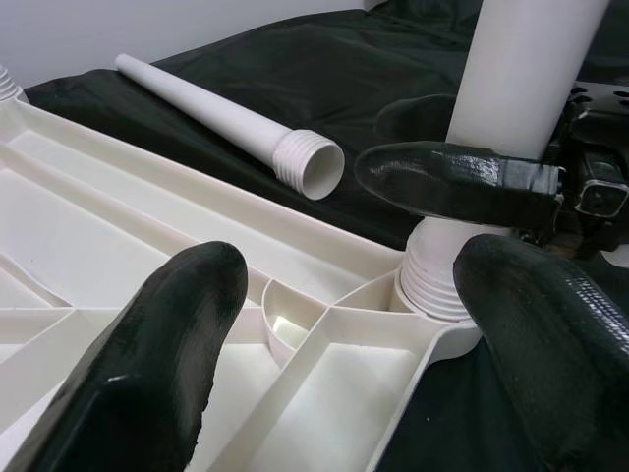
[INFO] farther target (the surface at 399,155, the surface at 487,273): The surface at 399,155
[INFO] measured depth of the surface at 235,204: 11 in
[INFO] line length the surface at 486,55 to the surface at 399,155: 2 in
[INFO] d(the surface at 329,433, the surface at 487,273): 5 in
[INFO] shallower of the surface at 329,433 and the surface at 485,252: The surface at 485,252
